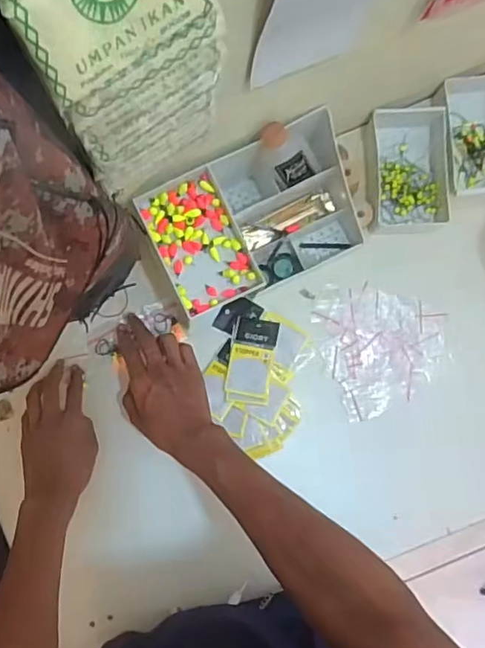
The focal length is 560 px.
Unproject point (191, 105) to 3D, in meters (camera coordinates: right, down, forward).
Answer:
(-0.035, -0.139, 0.378)

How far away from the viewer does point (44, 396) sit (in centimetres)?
60.6

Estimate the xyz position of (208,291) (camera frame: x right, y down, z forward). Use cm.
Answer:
(-3.9, -3.2, 61.0)

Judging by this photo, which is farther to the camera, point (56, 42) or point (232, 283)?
point (232, 283)

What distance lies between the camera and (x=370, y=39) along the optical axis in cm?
54.9

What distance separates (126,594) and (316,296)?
1.397 feet

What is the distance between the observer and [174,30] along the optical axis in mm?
293

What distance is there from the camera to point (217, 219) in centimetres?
62.2

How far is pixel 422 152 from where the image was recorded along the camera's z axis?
2.416ft

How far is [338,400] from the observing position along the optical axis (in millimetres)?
697

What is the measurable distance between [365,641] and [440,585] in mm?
1133

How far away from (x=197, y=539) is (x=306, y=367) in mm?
243

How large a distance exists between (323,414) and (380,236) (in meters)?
0.223

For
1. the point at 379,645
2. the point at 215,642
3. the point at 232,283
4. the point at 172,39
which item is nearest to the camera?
the point at 172,39

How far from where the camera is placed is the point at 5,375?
0.339 m

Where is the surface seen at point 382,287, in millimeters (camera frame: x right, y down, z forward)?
(166, -40, 718)

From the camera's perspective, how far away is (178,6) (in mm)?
284

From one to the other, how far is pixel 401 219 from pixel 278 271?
0.161 meters

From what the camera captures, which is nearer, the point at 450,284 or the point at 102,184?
the point at 102,184

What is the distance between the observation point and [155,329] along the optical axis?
679mm

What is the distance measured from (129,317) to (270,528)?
1.028 feet

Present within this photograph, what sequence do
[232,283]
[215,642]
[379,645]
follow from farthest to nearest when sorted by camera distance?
[232,283]
[215,642]
[379,645]

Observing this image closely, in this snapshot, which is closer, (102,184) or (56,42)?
(56,42)
